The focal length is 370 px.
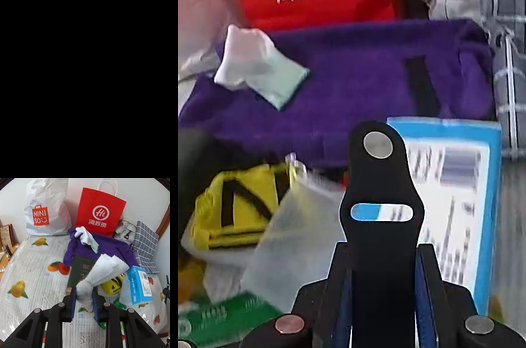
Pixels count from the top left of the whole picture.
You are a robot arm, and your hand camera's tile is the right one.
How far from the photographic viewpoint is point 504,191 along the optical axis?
0.28m

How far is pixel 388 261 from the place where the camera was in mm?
105

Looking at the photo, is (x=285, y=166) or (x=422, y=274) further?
(x=285, y=166)

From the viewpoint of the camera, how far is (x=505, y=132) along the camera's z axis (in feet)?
0.95

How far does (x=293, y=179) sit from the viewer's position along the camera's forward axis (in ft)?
0.94

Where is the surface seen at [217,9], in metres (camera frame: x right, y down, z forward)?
(-0.212, -0.249, 0.500)

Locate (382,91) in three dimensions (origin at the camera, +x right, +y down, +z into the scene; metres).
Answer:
(0.033, -0.090, 0.394)

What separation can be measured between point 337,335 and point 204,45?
1.755 ft

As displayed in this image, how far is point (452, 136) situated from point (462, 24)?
0.714 ft

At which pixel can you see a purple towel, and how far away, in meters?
(365,78), 0.420 meters

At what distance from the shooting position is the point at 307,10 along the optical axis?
1.557ft

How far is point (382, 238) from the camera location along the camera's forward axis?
10.7 cm

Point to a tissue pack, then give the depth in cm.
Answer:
(472, 185), 22.3 cm

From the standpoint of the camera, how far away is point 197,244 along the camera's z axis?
267mm

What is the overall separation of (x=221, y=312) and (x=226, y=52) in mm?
305

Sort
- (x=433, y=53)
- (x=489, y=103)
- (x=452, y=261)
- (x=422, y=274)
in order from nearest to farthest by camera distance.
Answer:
(x=422, y=274), (x=452, y=261), (x=489, y=103), (x=433, y=53)

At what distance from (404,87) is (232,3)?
34.7 centimetres

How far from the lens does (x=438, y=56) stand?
1.353 feet

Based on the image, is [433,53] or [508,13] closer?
[508,13]
